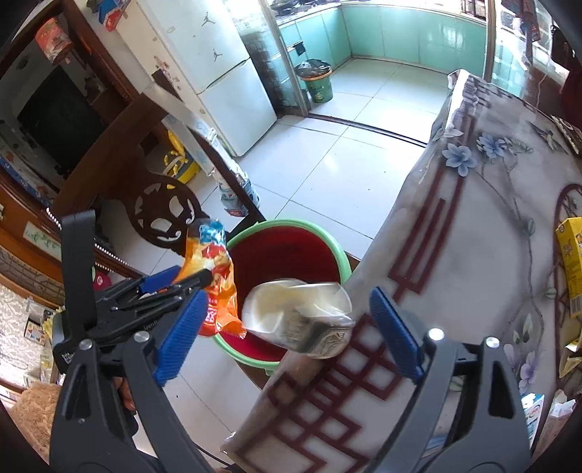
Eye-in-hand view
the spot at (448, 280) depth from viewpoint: 187 mm
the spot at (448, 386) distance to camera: 43 mm
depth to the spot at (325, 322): 147 mm
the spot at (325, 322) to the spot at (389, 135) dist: 1474 mm
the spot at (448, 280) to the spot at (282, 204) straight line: 1118 mm
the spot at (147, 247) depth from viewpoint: 1473 mm
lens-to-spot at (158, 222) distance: 479 mm
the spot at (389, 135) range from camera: 1287 mm
